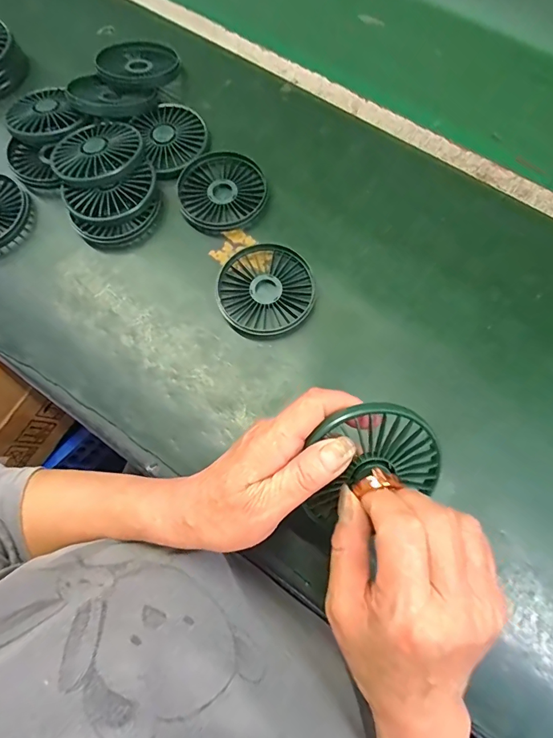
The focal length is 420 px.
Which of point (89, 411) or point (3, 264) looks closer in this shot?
point (89, 411)

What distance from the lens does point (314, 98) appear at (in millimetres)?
440

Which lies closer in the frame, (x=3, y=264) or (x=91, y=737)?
(x=91, y=737)

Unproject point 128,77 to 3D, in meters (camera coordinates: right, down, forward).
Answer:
(-0.155, -0.305, 0.435)

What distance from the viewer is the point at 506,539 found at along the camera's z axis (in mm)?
313

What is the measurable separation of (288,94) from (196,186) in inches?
5.88

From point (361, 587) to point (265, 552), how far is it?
121mm

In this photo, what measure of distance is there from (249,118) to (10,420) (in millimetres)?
470

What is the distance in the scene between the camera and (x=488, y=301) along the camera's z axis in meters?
0.373

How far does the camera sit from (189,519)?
23.3cm

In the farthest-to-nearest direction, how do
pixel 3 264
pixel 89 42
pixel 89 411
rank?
1. pixel 89 42
2. pixel 3 264
3. pixel 89 411

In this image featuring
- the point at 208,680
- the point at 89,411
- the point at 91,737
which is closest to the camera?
the point at 91,737

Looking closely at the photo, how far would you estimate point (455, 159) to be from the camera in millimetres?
419

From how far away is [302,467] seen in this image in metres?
0.219

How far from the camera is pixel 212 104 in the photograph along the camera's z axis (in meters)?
0.448

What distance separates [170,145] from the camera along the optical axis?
0.418 meters

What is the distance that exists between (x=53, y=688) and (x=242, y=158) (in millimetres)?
423

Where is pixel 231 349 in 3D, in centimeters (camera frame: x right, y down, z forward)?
(-4.0, -1.7, 36.5)

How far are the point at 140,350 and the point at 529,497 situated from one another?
34.1 cm

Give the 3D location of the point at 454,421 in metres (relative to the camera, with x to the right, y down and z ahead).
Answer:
(0.147, 0.043, 0.345)

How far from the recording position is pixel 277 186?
41.2 centimetres

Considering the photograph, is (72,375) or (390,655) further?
(72,375)

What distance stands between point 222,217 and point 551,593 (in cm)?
41.1
